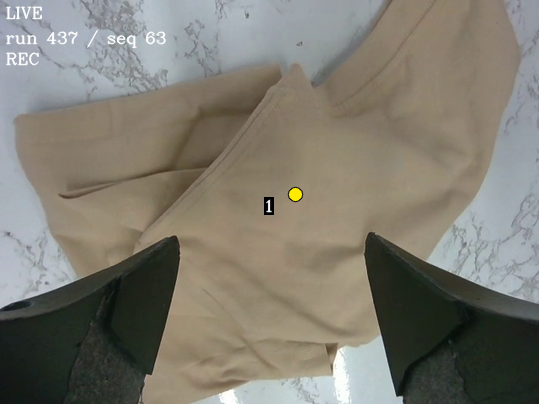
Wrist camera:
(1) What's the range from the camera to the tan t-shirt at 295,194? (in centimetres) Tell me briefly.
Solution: Its depth is about 21.5 centimeters.
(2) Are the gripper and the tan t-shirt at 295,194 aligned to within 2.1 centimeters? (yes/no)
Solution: no
